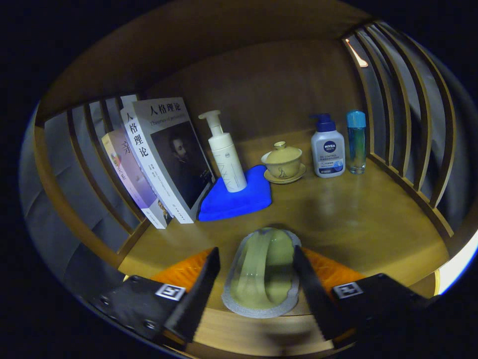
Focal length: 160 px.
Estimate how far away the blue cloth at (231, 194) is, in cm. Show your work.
Actual size ≈ 13.0 cm
Edge pixels: (202, 202), (269, 185)
Size in pixels = sqrt((269 - 202)^2 + (202 - 185)^2) = 69 px
Distance from the camera = focal length * actual size / size in pixels = 160 * 13.0 / 69 = 30.1 cm
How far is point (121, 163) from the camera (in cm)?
20.0
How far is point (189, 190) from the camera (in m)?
0.291
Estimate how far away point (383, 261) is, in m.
0.124
